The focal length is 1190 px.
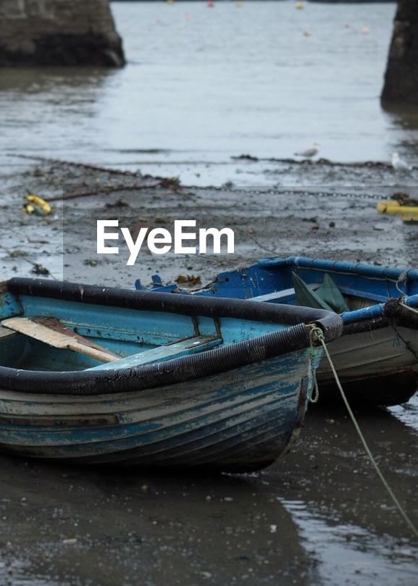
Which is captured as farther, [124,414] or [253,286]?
[253,286]

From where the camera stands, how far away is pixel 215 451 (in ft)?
17.7

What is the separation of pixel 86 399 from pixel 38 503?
0.51 meters

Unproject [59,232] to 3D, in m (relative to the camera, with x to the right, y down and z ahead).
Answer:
(-1.33, -0.54, 10.55)

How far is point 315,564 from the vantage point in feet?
15.9

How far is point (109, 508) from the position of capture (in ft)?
17.4

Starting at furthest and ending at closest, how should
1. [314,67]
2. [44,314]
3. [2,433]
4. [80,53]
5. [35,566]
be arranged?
[314,67] > [80,53] > [44,314] > [2,433] > [35,566]

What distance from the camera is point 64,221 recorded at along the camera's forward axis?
11000 millimetres

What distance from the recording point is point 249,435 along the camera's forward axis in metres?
5.30

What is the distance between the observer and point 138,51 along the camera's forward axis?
38272 mm

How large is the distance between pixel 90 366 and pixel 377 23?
197ft

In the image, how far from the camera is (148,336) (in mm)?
6334

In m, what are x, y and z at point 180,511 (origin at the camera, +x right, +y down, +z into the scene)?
(-0.13, 0.95, 5.28)

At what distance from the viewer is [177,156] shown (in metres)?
15.4

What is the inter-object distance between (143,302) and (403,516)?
182cm

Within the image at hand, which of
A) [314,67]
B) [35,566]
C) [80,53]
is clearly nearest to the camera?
[35,566]

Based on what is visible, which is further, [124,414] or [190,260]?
[190,260]

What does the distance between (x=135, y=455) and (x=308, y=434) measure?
111cm

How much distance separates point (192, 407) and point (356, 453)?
1.10 metres

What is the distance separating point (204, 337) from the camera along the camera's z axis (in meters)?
5.96

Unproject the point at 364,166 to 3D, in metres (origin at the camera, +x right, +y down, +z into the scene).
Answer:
(1.87, -1.52, 14.34)

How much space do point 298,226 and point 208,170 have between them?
143 inches

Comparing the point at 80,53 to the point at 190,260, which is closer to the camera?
the point at 190,260
